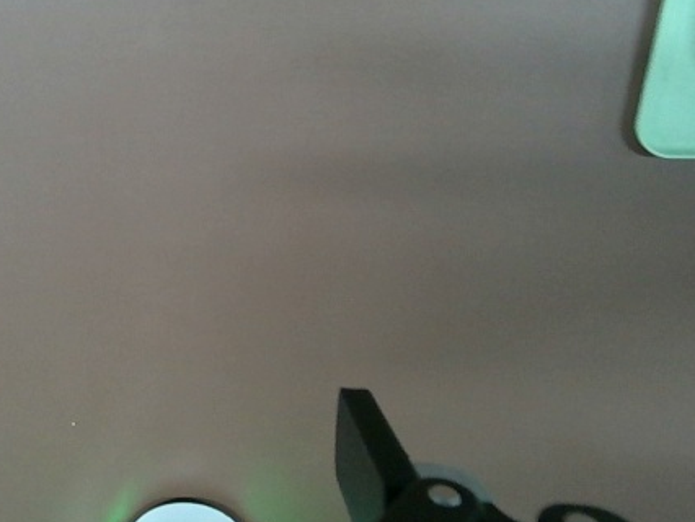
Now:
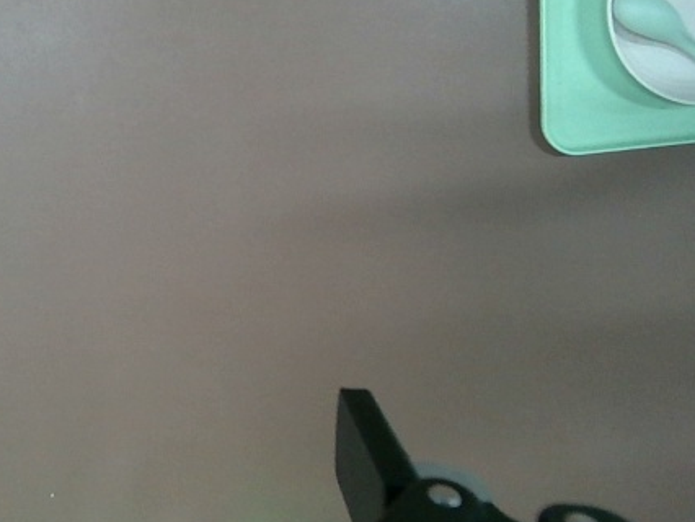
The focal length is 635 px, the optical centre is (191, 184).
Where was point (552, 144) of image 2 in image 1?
[641, 142]
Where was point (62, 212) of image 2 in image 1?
[116, 150]
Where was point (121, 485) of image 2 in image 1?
[142, 423]
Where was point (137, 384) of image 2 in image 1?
[171, 330]
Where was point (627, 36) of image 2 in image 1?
out of view
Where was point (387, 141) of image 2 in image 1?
[468, 118]
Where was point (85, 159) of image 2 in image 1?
[147, 97]
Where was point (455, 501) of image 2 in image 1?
on the gripper
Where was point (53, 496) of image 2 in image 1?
[73, 425]
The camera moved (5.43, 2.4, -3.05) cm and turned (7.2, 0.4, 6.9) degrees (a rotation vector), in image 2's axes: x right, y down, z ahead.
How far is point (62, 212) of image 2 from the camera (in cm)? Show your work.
Match in image 1: (116, 150)
Lens distortion: small
Corrected for the turn = (116, 150) rotated by (-7.2, -0.4, -6.9) degrees = (113, 239)
Parallax in x = 113 - 62 = 51 px
Pixels from centre = 113 - 191 = -78 px
Depth = (focal length * move right - pixels from centre * move ahead) / parallax = (635 * 5.43 - (-78) * (-3.05)) / 51 = (3448.05 - 237.9) / 51 = 3210.15 / 51 = 62.9 cm
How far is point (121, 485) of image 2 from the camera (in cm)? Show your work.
Match in image 1: (142, 423)
Lens distortion: small
Corrected for the turn = (142, 423) rotated by (-7.2, -0.4, -6.9) degrees = (170, 524)
Parallax in x = 170 - 121 = 49 px
Pixels from centre = 170 - 191 = -21 px
Depth = (focal length * move right - pixels from centre * move ahead) / parallax = (635 * 5.43 - (-21) * (-3.05)) / 49 = (3448.05 - 64.05) / 49 = 3384 / 49 = 69.1 cm
